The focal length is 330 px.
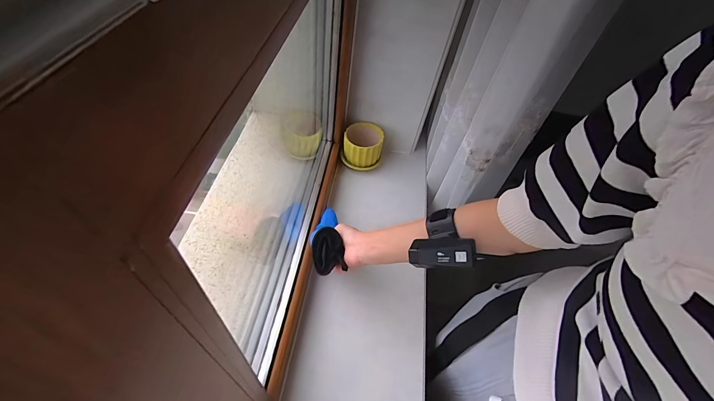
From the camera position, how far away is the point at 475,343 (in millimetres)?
454

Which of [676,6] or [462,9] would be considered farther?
[462,9]

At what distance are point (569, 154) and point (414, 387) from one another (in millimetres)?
398

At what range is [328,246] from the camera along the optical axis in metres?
0.482

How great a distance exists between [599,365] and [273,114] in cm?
81.0

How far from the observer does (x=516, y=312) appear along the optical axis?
39.8 cm

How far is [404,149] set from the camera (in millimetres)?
793

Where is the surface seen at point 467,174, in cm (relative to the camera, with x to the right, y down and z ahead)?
(19.9, -4.6, 58.5)

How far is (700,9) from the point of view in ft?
1.302

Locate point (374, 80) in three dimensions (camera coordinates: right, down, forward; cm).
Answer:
(3.6, -24.9, 67.9)

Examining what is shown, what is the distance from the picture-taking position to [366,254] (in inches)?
18.11

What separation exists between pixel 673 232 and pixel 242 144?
2.616 feet

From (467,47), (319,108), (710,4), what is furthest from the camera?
(319,108)

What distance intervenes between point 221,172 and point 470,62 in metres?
0.563

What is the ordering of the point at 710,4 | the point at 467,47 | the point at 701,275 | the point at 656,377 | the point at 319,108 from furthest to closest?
the point at 319,108 > the point at 467,47 > the point at 710,4 > the point at 656,377 > the point at 701,275

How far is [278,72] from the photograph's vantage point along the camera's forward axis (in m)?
0.676

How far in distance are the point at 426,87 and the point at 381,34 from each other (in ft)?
0.530

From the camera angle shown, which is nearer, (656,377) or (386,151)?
(656,377)

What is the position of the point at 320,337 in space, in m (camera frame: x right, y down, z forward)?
(-0.059, 0.217, 0.517)

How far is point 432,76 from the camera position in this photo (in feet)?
2.280

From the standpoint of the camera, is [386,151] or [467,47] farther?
[386,151]

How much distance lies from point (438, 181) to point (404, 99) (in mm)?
196

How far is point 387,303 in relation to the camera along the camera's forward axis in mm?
552
